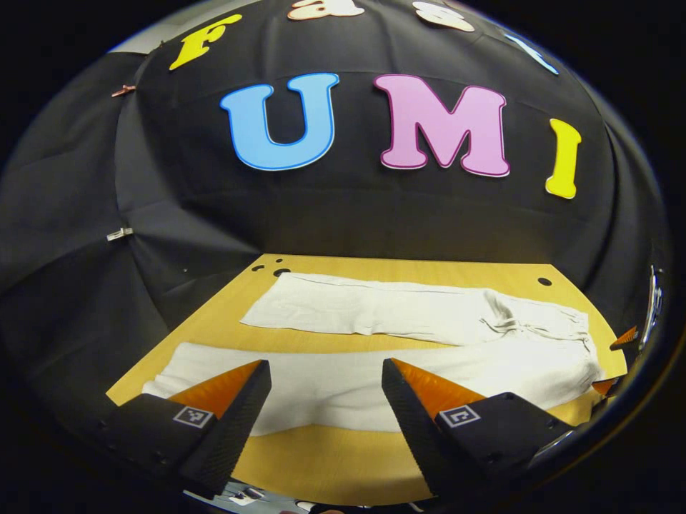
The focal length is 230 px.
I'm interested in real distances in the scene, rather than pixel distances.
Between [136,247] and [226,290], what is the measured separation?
0.42 metres

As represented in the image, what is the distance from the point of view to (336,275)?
0.64 metres

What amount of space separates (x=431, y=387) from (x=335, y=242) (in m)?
0.61

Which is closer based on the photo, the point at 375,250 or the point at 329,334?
the point at 329,334

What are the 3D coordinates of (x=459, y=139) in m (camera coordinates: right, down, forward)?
(0.282, -0.316, 0.426)

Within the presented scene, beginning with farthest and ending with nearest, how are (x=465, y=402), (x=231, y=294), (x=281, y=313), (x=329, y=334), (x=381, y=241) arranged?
(x=381, y=241), (x=231, y=294), (x=281, y=313), (x=329, y=334), (x=465, y=402)

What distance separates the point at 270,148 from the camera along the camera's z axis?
0.50m

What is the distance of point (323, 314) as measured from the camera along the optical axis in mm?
467

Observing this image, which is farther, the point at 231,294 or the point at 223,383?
the point at 231,294

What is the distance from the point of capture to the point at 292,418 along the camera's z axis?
0.23m

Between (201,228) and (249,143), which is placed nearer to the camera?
(249,143)

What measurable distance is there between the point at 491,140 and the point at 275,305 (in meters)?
0.70

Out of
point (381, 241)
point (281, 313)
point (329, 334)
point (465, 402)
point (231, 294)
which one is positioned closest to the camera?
point (465, 402)

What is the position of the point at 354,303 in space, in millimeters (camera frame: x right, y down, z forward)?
(26, 117, 502)

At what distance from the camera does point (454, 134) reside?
0.42 meters

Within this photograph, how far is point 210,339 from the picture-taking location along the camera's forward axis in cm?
38.9

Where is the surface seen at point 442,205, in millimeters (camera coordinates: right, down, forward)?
(265, -155, 551)

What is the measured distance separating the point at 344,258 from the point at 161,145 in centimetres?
80.1

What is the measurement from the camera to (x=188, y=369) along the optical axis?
0.977ft

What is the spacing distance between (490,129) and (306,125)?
17.98 inches

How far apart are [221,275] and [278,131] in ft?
2.07

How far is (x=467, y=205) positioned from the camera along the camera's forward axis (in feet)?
1.76

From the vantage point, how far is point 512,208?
0.51 meters
